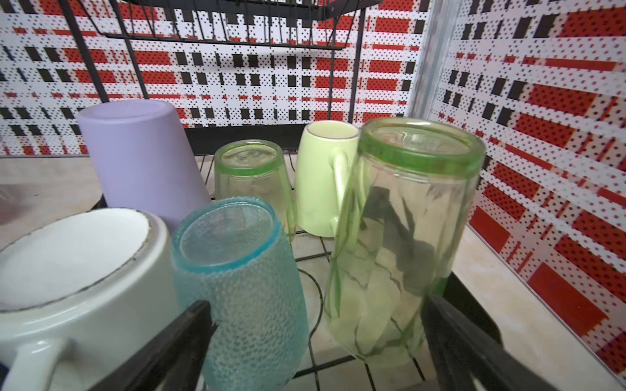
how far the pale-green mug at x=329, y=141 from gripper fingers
15 cm
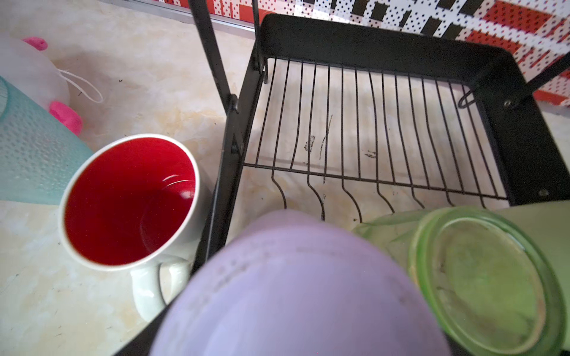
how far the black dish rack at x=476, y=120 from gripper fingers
32 cm
